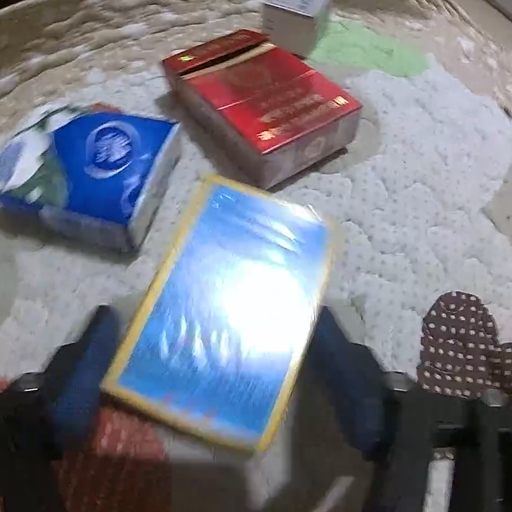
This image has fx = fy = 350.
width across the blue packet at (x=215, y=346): 0.053 m
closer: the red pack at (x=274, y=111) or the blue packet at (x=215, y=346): the blue packet
